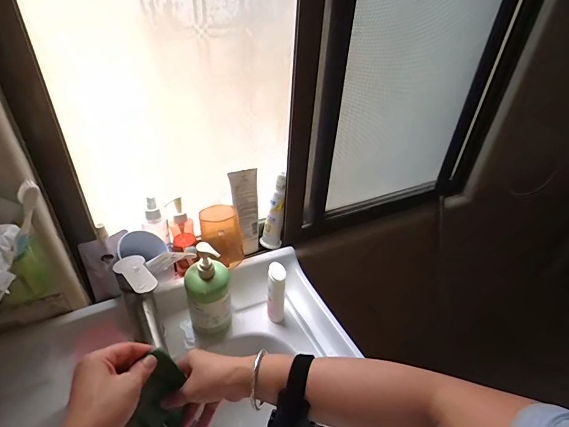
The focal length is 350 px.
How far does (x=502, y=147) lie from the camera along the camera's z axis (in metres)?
1.024

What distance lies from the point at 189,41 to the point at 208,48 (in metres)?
0.029

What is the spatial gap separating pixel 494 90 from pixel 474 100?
0.049 m

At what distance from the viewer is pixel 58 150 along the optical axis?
0.497 m

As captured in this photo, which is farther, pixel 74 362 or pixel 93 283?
pixel 93 283

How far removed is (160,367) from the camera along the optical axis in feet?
1.365

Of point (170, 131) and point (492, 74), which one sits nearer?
point (170, 131)

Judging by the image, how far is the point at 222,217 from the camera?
0.660 m

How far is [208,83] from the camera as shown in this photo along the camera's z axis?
0.569m

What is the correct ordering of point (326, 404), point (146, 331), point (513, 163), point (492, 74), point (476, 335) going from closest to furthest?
1. point (326, 404)
2. point (146, 331)
3. point (492, 74)
4. point (476, 335)
5. point (513, 163)

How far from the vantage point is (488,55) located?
2.475ft

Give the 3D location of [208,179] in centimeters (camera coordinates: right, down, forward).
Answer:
(-14.6, -6.5, 66.0)

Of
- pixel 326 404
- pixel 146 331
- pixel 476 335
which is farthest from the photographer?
pixel 476 335

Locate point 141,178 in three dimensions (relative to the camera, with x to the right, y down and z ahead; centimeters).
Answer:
(-25.5, -6.2, 61.4)

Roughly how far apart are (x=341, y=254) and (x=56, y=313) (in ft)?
2.146

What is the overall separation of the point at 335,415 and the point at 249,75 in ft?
1.644

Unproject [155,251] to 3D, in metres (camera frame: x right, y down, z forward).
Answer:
(-0.226, 0.066, 0.606)

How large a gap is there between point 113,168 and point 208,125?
0.176 m

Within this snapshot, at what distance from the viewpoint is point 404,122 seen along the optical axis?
1.164 metres

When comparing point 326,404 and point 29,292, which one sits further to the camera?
point 29,292

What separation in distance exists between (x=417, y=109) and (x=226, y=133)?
72.2 cm

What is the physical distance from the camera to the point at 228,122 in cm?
61.9

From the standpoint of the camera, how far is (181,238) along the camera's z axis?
663 mm
